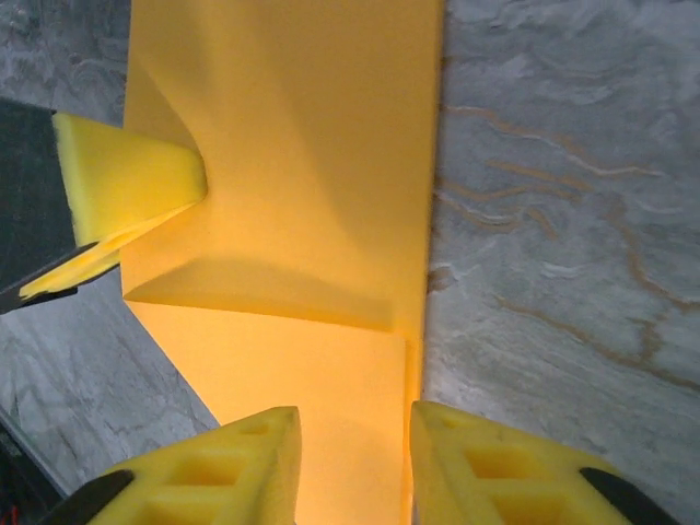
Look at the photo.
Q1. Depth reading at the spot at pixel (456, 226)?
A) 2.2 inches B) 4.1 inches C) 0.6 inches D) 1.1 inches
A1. B)

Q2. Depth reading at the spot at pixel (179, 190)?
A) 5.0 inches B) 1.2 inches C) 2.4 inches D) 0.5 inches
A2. A)

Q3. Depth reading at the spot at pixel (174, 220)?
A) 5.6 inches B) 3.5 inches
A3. A)

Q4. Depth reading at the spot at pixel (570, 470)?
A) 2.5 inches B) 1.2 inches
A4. A)

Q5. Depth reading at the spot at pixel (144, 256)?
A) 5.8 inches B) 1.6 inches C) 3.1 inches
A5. A)

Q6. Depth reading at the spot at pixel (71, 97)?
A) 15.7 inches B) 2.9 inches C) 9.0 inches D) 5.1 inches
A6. C)

